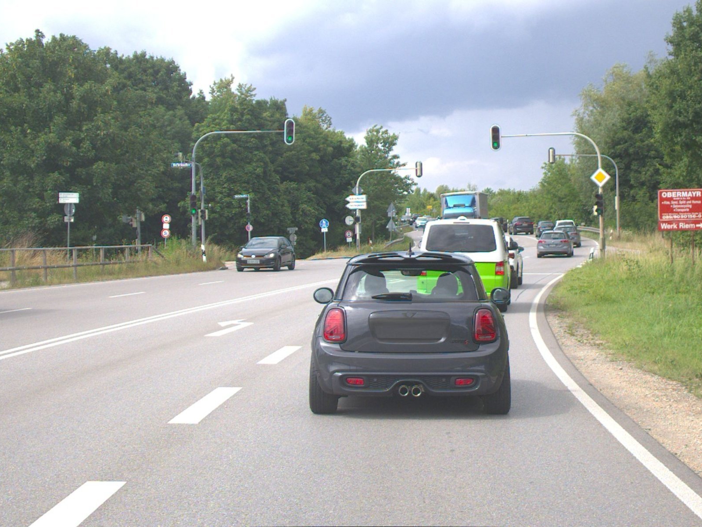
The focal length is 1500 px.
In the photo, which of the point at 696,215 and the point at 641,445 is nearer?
the point at 641,445

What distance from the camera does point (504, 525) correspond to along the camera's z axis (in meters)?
8.12

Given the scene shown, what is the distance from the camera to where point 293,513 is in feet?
27.6

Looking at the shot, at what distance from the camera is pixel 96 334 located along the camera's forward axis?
24005 mm

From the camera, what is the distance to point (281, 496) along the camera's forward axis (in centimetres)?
903

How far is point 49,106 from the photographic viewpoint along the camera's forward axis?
64.4m

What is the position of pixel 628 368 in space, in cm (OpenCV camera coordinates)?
(336, 126, 1816)

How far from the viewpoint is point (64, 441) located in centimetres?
1141

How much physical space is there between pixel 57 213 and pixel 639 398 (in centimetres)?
5099

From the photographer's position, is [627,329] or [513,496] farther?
[627,329]

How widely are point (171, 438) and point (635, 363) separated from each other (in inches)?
339

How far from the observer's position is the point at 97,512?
8.48m

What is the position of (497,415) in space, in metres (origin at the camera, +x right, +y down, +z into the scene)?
(1.24, 1.27, 12.68)

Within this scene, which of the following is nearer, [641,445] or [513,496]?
[513,496]

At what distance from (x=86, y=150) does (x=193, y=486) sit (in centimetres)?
5538

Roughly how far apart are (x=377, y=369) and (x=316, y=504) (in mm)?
3439

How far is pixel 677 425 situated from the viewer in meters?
12.7

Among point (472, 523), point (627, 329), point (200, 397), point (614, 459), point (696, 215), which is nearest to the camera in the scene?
point (472, 523)

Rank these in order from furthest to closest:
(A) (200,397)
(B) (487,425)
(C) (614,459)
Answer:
(A) (200,397)
(B) (487,425)
(C) (614,459)

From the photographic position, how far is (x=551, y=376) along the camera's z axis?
1688cm

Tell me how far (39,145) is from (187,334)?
1641 inches

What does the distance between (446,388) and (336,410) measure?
3.27ft

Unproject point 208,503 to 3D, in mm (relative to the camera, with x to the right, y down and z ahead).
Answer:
(-831, 1387, 8762)
